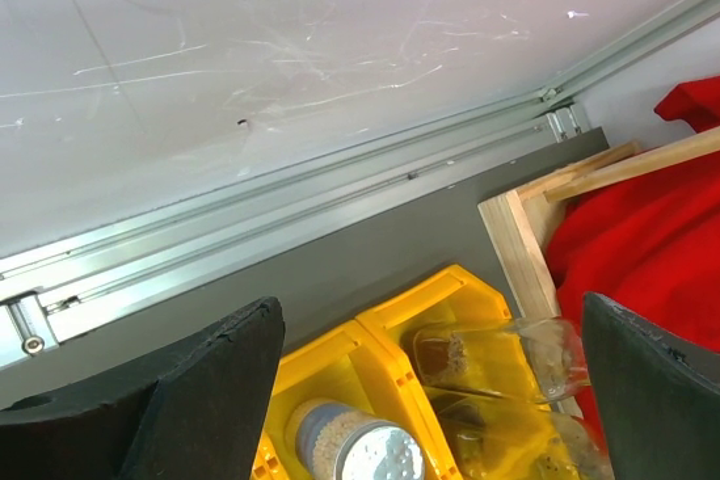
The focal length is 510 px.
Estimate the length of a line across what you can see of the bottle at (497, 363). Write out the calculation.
Physical span: about 5.5 cm
Endpoints: (496, 322), (499, 394)
Span in pixels = sqrt((499 - 496)^2 + (394 - 322)^2) = 72 px
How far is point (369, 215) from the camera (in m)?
0.517
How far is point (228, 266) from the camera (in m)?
0.449
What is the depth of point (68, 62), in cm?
19.8
